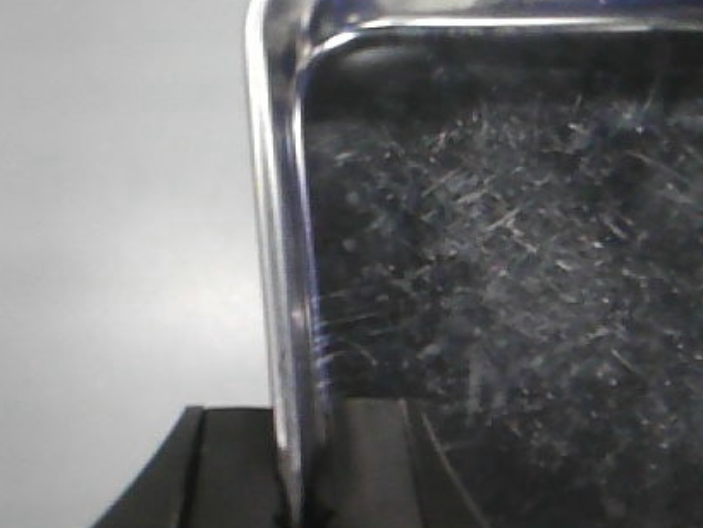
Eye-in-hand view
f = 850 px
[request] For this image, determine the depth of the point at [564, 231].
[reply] It's about 17.3 centimetres away.
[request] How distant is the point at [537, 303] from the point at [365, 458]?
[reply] That's roughly 8.2 centimetres.
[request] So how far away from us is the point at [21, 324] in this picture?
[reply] 116.8 centimetres.
